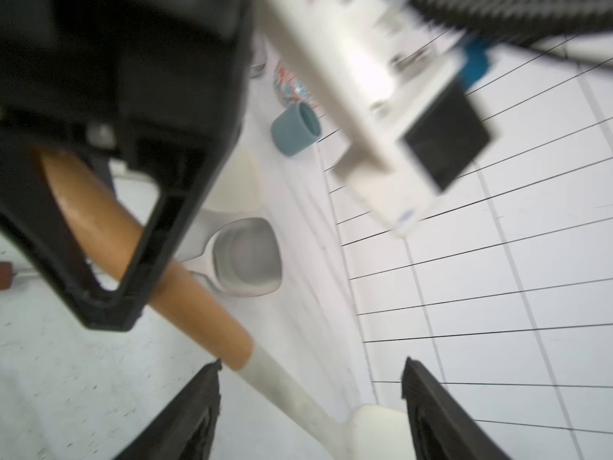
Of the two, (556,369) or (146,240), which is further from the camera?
(556,369)

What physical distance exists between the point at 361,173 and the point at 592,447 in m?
0.581

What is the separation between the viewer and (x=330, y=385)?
424mm

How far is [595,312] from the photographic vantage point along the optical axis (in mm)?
370

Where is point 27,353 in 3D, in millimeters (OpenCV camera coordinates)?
(-203, 84, 190)

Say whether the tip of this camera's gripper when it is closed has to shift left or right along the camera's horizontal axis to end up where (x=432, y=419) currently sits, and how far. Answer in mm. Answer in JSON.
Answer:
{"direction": "right", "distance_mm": 34}

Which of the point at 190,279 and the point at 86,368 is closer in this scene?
the point at 190,279

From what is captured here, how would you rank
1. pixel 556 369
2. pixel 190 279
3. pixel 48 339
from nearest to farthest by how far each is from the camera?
pixel 190 279
pixel 48 339
pixel 556 369

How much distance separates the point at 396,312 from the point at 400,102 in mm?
534

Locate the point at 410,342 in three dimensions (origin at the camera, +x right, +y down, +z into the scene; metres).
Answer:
(0.215, 0.216, 0.527)

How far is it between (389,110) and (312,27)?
0.032 m

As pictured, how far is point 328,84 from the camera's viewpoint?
77 mm

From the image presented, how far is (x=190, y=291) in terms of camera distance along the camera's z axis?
4.23 inches

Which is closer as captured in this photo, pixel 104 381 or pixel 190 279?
pixel 190 279

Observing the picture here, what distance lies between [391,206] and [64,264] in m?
0.105

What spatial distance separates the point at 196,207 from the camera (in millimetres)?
72

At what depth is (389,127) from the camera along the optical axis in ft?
0.261

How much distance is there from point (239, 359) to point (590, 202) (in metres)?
0.534

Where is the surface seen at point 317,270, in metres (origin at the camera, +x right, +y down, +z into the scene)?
(0.021, 0.071, 0.486)

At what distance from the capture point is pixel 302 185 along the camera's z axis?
526 millimetres

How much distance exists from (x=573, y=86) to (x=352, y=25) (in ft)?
1.760

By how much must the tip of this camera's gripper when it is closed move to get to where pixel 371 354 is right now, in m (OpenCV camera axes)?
(0.143, 0.210, 0.480)

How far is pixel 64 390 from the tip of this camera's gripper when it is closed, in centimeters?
22.2

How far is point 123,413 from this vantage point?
0.220m

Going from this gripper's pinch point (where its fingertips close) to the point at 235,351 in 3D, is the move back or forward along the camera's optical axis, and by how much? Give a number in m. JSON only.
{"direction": "forward", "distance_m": 0.024}

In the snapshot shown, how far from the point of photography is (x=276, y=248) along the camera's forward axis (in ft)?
1.169

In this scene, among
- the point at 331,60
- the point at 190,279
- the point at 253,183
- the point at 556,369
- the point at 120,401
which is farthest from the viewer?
the point at 556,369
